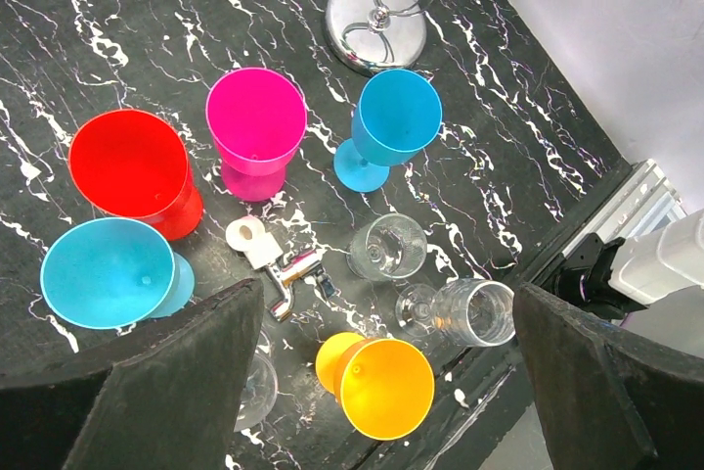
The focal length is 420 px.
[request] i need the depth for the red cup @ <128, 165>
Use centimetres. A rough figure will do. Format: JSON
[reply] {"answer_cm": 37}
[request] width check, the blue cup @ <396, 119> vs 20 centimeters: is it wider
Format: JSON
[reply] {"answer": false}
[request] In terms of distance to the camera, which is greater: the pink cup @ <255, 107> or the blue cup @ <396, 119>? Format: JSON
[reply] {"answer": "blue cup"}
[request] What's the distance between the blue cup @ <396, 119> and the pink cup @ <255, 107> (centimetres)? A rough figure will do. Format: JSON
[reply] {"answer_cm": 15}
